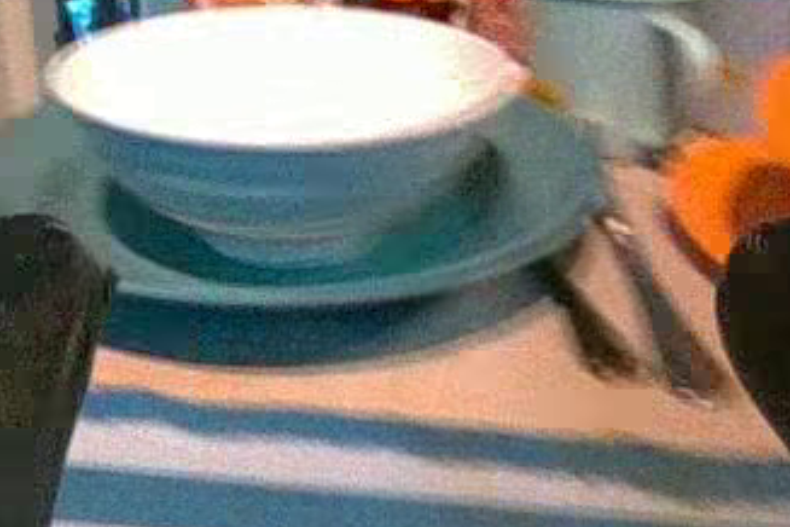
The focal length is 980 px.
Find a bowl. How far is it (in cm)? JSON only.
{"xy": [286, 177], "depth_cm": 27.4}
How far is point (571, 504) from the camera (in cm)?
24.0
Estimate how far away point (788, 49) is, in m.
0.414
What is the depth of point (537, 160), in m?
0.361
